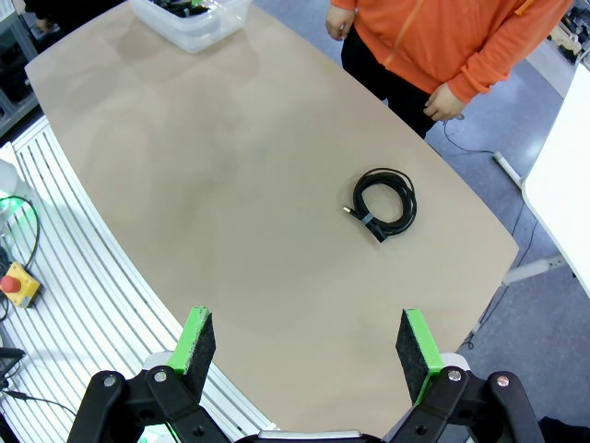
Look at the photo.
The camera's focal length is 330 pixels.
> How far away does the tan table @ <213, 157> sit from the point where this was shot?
Around 59.5 centimeters.
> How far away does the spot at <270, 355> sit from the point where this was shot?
Around 50.1 centimeters.
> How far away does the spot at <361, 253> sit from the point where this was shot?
Around 57.5 centimeters.
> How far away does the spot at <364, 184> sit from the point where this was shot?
Around 59.7 centimeters.
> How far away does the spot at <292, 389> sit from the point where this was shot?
Around 48.8 centimeters.
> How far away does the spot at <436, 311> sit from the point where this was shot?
Around 55.9 centimeters.
